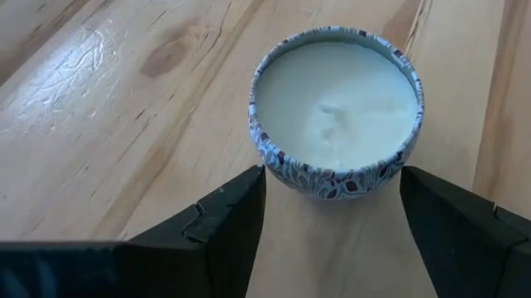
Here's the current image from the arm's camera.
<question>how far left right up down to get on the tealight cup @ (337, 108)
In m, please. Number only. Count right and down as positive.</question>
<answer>[0.002, -0.025]</answer>
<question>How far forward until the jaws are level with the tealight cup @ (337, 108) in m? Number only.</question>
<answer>0.011</answer>
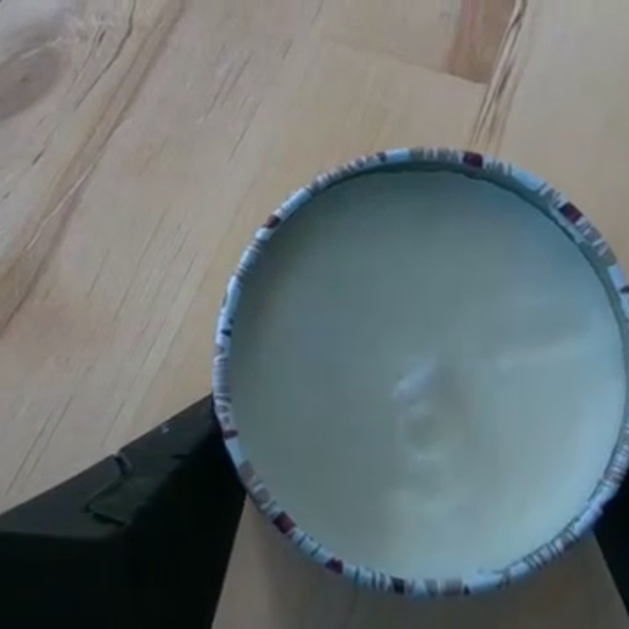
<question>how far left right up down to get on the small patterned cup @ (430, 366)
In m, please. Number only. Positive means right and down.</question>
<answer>[0.002, -0.019]</answer>
